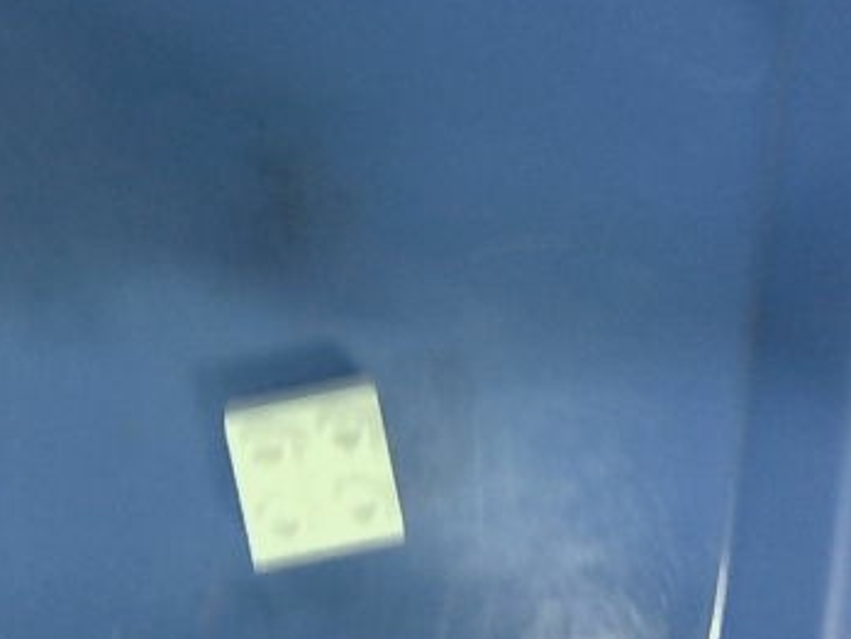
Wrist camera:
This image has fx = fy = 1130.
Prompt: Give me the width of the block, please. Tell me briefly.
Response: Approximately 0.031 m.

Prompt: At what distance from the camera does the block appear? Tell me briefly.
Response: About 0.228 m.

